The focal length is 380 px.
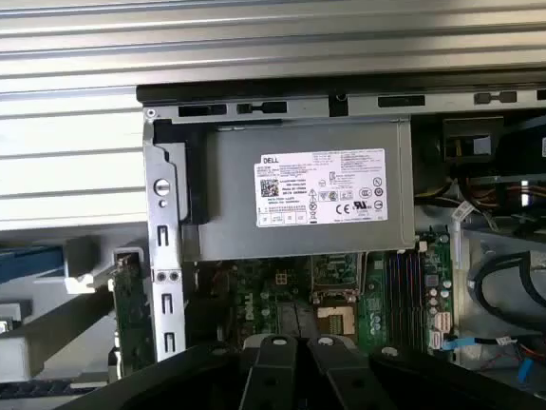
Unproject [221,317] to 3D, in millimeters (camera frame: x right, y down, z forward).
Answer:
(-33, 73, 242)

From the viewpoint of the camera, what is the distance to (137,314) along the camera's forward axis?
330 millimetres

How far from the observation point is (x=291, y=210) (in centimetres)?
22.3

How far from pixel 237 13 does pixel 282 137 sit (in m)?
0.216

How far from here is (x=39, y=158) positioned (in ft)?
1.224

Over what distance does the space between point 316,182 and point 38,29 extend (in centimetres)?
33.8

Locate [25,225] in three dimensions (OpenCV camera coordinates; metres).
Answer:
(-0.252, 0.021, 0.374)

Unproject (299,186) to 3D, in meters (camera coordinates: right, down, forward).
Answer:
(0.016, -0.011, 0.223)

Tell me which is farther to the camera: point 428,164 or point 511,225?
point 428,164

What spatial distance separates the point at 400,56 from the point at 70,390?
0.461 meters

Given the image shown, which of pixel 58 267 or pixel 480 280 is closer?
pixel 58 267

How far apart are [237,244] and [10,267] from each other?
181mm

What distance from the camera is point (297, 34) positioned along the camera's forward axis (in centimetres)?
37.4

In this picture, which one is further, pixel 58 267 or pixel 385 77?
pixel 58 267

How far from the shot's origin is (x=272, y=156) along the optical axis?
222 mm

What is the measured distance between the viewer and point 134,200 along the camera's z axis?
0.376 m

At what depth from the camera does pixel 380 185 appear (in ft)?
0.734

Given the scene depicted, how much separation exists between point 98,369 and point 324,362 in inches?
13.86

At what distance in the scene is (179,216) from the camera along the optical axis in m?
0.209

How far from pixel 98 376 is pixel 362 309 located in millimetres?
270

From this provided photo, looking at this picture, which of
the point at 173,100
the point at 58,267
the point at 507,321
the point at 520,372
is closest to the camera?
the point at 173,100

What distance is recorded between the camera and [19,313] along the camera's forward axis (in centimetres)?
36.0

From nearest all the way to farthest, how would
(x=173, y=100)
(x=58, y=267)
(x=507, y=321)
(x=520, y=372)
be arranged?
(x=173, y=100) < (x=58, y=267) < (x=520, y=372) < (x=507, y=321)
